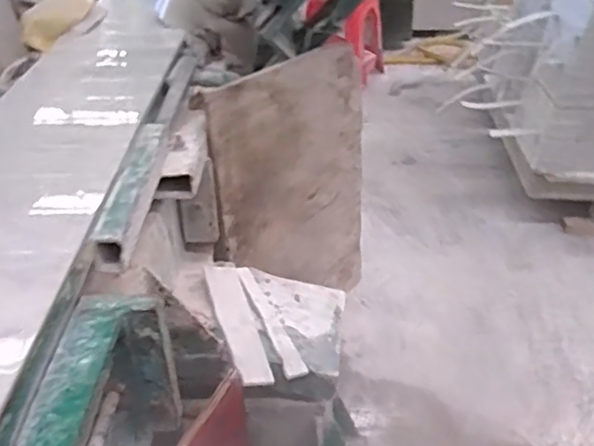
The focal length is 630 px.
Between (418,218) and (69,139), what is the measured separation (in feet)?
4.302

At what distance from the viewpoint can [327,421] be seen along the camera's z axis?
51.84 inches

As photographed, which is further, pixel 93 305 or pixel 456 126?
pixel 456 126

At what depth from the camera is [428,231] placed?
2.197 metres

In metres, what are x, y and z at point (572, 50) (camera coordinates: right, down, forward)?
(0.785, -0.490, 1.808)

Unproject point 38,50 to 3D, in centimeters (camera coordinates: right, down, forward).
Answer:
(-61.5, -40.9, 150.8)

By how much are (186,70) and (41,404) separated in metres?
0.847

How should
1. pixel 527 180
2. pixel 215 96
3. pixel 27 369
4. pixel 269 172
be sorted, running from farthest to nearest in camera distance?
pixel 527 180 → pixel 269 172 → pixel 215 96 → pixel 27 369

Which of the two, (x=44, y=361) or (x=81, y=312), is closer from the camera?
(x=44, y=361)

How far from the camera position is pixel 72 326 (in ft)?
2.461

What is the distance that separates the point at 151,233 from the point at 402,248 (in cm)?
115.6

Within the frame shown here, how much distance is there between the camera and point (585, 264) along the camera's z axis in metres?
1.960

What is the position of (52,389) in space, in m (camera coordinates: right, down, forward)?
(-0.262, 0.179, 0.681)

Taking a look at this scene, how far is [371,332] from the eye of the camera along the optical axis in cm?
174.8

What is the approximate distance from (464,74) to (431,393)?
1500 millimetres

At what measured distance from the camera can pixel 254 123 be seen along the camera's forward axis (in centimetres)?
133.2

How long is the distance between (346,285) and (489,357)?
1.488 ft

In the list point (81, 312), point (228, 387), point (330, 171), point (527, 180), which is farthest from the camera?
point (527, 180)

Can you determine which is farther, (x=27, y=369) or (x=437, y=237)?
(x=437, y=237)

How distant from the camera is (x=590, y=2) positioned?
1743mm

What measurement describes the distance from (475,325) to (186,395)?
2.852 feet

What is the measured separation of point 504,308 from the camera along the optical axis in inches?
71.94

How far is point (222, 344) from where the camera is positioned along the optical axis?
1178mm
